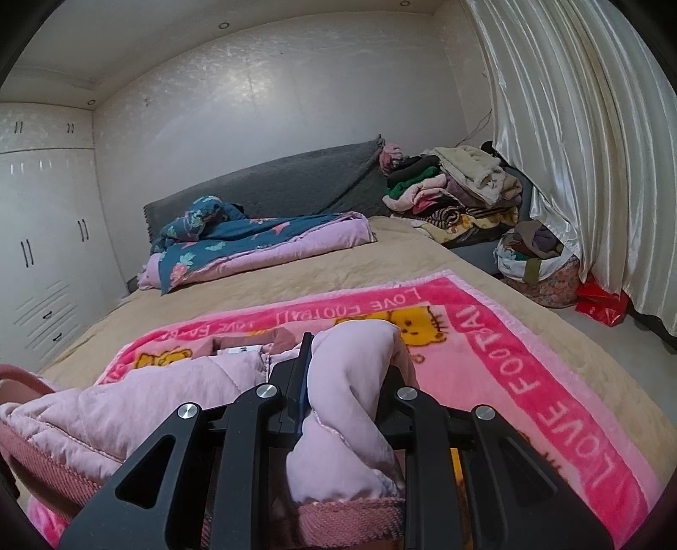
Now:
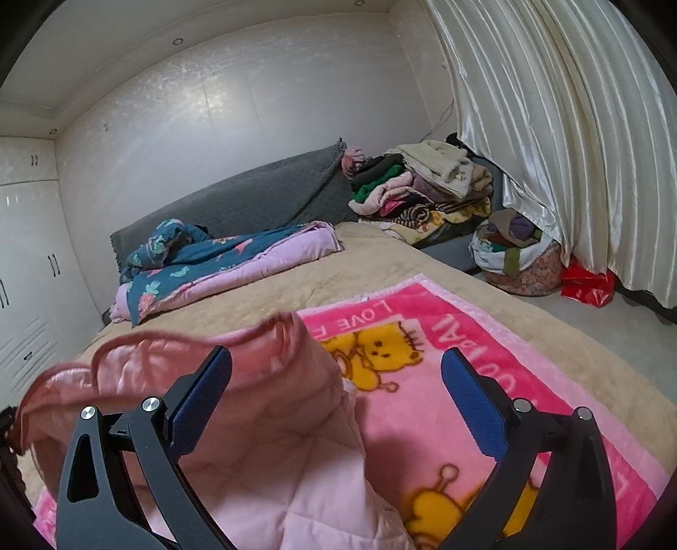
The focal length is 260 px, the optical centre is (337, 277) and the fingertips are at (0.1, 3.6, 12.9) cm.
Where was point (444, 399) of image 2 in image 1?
[462, 370]
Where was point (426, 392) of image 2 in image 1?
[448, 365]
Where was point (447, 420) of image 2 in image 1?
[464, 386]
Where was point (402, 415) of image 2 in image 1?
[426, 380]
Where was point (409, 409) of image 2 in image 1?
[433, 376]
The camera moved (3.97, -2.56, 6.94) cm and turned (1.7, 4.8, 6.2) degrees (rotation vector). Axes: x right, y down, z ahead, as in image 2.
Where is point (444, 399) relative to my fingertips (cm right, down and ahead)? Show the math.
Same point in image 1: (462, 370)
Lens distortion: too large to triangulate
Depth ~ 30.8 cm
Right of the camera ~ 14.7 cm
Down from the camera ~ 16.8 cm
From the fingertips = (right, down, depth) - fingertips = (14.7, 16.8, 30.8) - (0.1, 3.6, 12.9) = (14.6, 13.2, 17.9) cm
If I closed now, would that point be between the fingertips? no
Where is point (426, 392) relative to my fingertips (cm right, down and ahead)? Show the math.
Same point in image 1: (448, 365)
Lens distortion: too large to triangulate
Depth ~ 33.0 cm
Right of the camera ~ 12.7 cm
Down from the camera ~ 16.5 cm
From the fingertips = (right, down, depth) - fingertips = (12.7, 16.5, 33.0) - (0.1, 3.6, 12.9) = (12.6, 12.9, 20.1) cm
If I closed now, would that point be between the fingertips? no
